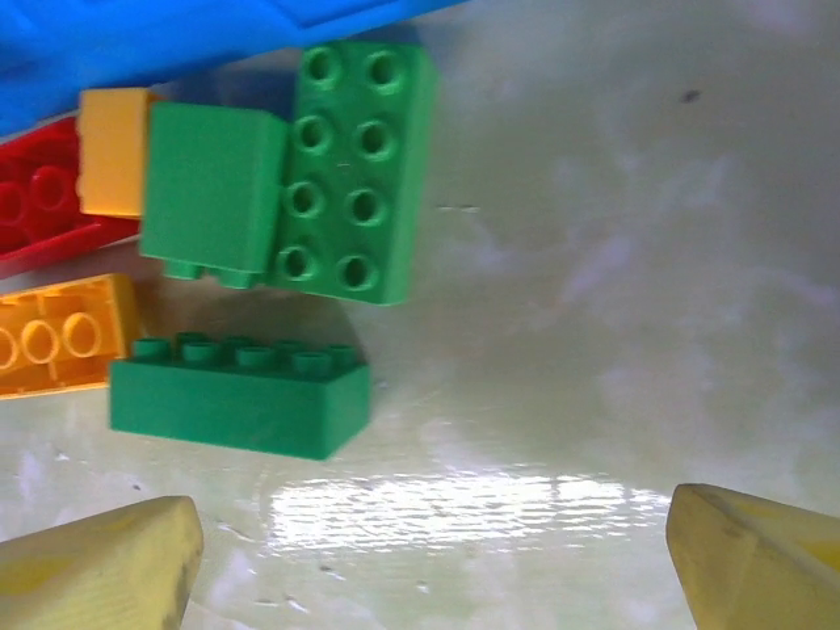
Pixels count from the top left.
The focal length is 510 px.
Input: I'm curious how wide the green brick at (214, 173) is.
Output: approx. 33 millimetres
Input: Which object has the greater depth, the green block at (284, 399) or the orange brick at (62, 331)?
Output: the orange brick
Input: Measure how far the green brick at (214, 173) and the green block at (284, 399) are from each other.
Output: approx. 57 millimetres
